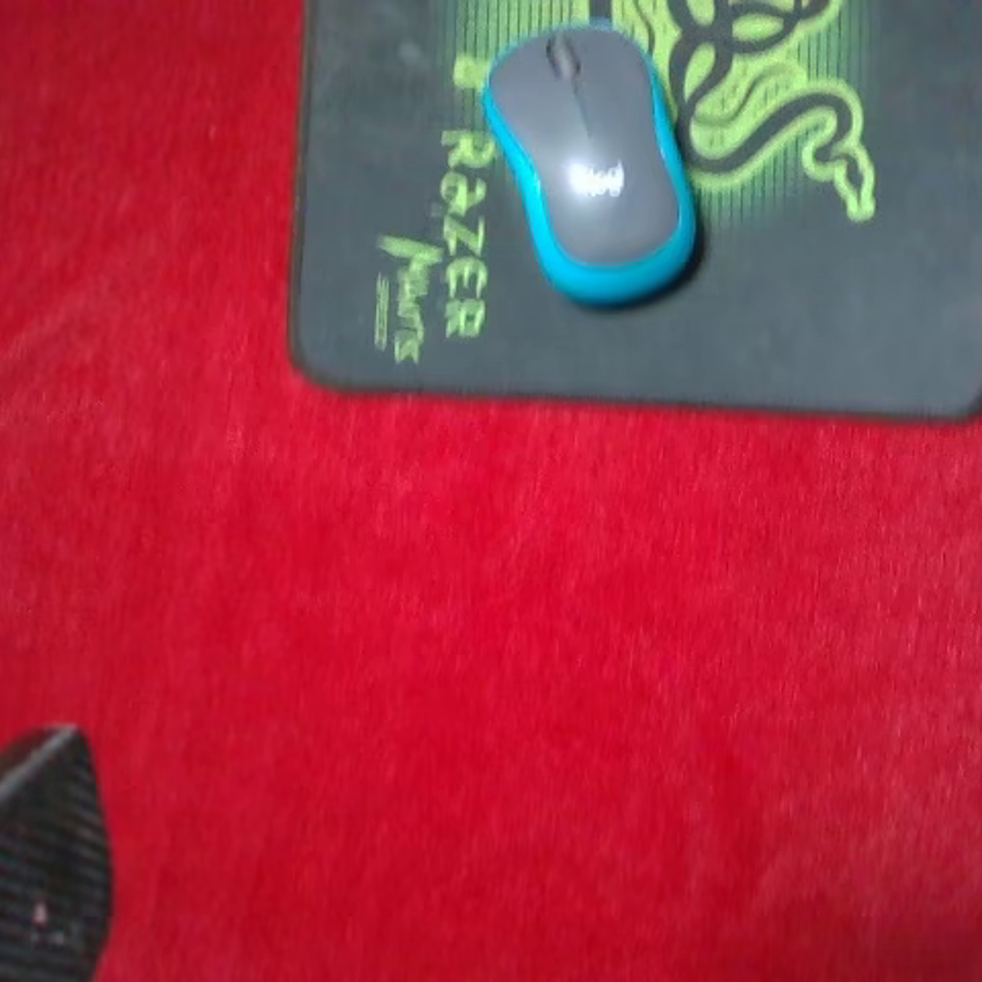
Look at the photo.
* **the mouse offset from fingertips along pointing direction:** 12.4 inches
